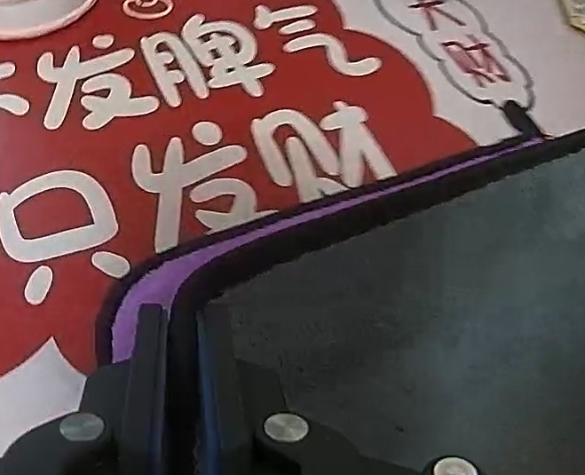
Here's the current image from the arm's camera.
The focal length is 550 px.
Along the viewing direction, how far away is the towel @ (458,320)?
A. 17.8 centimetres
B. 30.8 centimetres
A
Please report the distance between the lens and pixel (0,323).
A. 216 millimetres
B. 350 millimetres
A
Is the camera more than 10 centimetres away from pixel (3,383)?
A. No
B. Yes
B
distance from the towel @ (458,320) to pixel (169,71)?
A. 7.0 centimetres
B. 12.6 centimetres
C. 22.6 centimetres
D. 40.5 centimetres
C
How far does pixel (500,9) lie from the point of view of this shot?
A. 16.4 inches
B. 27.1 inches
A
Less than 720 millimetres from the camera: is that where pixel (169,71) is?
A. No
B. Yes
B
